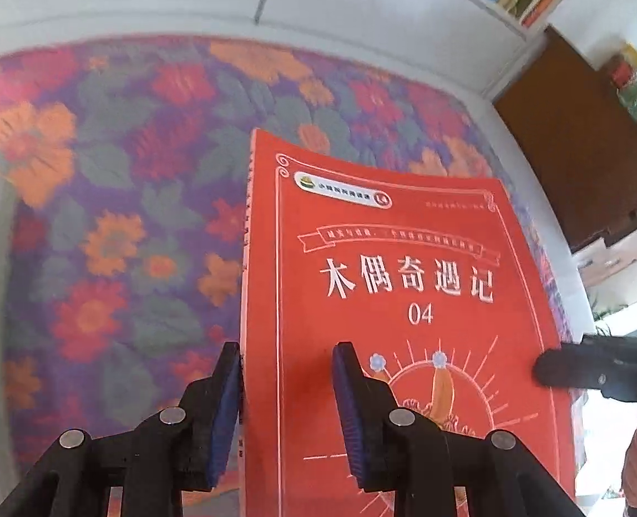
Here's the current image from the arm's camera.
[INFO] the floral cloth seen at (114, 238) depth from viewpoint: 19 centimeters.
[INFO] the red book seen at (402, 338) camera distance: 14 centimeters.
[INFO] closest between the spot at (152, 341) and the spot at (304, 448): The spot at (304, 448).
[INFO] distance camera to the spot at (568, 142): 48 centimeters.
